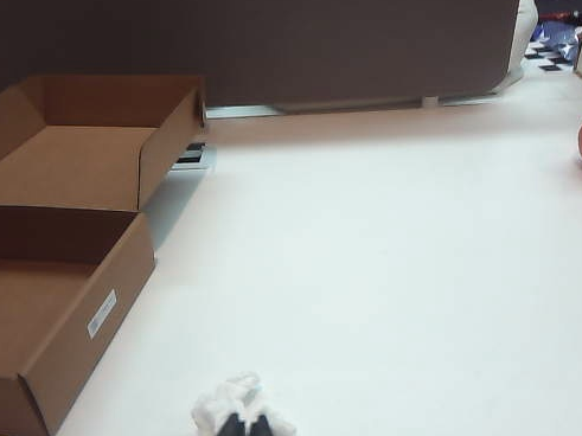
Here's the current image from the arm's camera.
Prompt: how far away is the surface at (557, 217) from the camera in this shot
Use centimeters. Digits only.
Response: 53.2

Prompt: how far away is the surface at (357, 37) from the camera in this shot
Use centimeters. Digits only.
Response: 71.0

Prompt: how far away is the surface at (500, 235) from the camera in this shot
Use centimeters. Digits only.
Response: 51.5

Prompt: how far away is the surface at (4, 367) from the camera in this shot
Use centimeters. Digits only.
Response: 40.4

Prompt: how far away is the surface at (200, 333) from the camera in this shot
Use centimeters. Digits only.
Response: 42.7

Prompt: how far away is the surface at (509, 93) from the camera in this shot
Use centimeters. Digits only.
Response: 81.2

